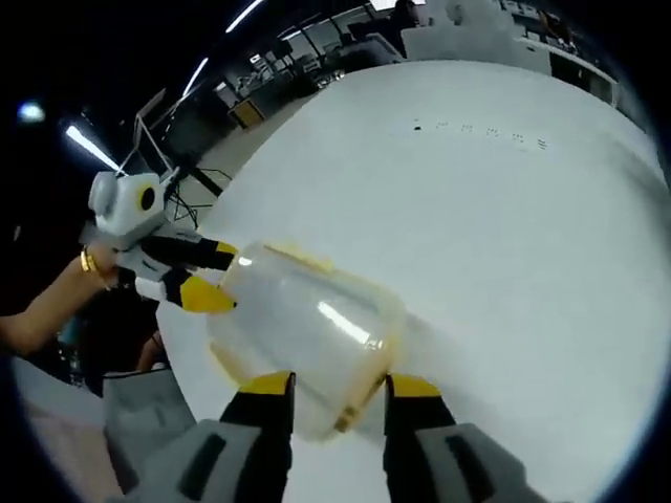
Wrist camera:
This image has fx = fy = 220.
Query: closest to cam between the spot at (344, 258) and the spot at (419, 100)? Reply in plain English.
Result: I'd say the spot at (344, 258).
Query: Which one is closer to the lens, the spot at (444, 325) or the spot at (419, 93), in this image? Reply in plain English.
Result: Looks like the spot at (444, 325).
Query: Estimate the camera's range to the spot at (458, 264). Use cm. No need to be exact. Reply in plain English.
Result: Roughly 18 centimetres.
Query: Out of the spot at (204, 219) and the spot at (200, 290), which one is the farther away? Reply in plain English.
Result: The more distant is the spot at (204, 219).
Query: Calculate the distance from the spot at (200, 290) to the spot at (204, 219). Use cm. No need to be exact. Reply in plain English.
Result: ~47 centimetres
